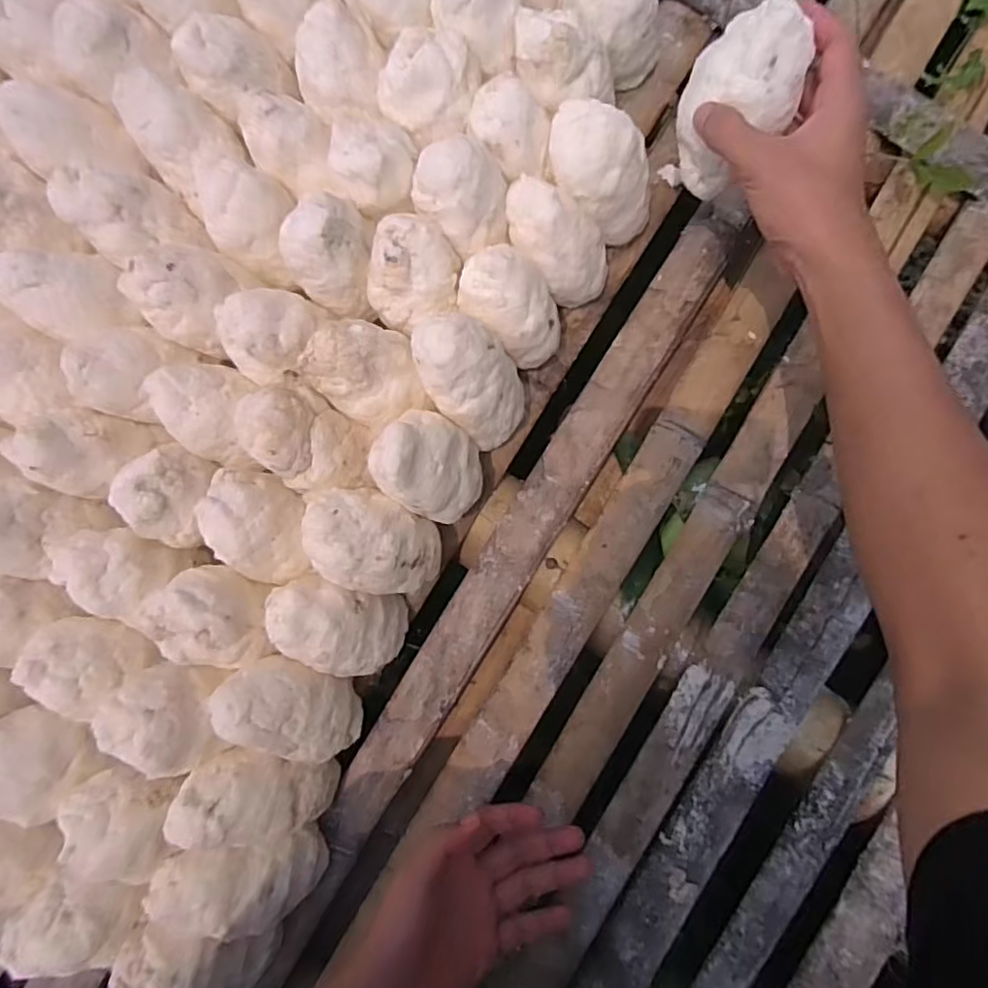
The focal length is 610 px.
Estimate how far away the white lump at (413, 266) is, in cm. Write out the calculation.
Endpoints: (406, 213), (406, 335)
Actual span ≈ 8.5 cm
Span in the image = 335 - 213 = 122 px
Distance = focal length * actual span / span in the image = 610 * 8.5 / 122 = 42.5 cm
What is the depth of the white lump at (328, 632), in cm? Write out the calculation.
Endpoints: (264, 608), (403, 644)
Actual span ≈ 10.3 cm
Span in the image = sqrt((403 - 264)^2 + (644 - 608)^2) = 144 px
Distance = focal length * actual span / span in the image = 610 * 10.3 / 144 = 43.6 cm
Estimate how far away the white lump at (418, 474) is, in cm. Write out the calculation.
Endpoints: (382, 430), (476, 501)
Actual span ≈ 8.2 cm
Span in the image = sqrt((476 - 382)^2 + (501 - 430)^2) = 118 px
Distance = focal length * actual span / span in the image = 610 * 8.2 / 118 = 42.4 cm
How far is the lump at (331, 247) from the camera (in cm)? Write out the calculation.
Endpoints: (326, 193), (327, 309)
Actual span ≈ 8.1 cm
Span in the image = sqrt((327 - 326)^2 + (309 - 193)^2) = 116 px
Distance = focal length * actual span / span in the image = 610 * 8.1 / 116 = 42.6 cm
